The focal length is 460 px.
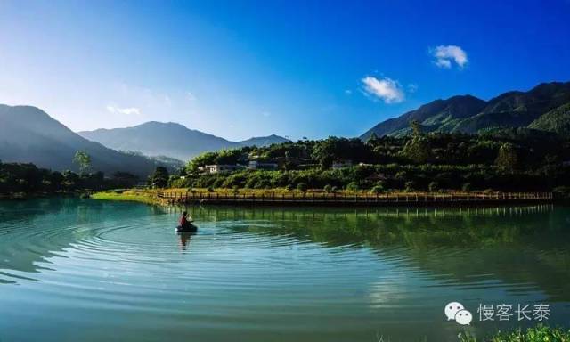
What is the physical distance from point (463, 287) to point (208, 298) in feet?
24.7

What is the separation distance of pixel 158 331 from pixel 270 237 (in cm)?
1605

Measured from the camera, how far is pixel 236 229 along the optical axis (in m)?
30.1

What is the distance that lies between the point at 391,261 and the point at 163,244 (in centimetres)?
1163

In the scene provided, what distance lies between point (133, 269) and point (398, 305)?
9.81 meters

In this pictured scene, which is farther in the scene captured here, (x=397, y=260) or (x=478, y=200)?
(x=478, y=200)

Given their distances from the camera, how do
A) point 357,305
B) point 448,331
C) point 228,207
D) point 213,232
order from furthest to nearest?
point 228,207 > point 213,232 > point 357,305 > point 448,331

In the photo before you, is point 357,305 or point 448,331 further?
point 357,305

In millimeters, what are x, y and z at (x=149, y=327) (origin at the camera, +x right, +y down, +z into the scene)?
(-3021, 3476, 10133)

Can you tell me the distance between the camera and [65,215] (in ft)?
142

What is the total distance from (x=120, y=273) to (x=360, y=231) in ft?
56.1

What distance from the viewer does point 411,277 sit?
15.0 meters

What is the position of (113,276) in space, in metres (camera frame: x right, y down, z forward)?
(-5.80, 3.57, 15.42)

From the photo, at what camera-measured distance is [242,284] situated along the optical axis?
14.2 metres

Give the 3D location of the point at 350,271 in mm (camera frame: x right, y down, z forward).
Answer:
(2319, 3550, 16141)

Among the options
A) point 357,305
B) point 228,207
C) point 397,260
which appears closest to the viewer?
point 357,305

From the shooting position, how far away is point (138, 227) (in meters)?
31.4

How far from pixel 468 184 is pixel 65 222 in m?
51.6

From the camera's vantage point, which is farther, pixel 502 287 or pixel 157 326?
pixel 502 287

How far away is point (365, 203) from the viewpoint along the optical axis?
53.0m

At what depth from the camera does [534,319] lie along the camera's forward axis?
10.4 m

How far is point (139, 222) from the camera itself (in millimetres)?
35312

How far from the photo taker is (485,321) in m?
10.3
